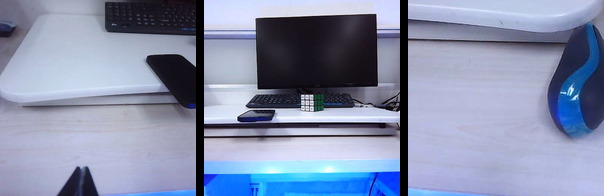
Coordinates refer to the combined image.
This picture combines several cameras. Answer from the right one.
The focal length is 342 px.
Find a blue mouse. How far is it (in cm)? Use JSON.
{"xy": [584, 84], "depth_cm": 23.4}
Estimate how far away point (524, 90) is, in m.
0.309
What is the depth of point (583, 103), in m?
0.234
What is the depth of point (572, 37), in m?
0.280
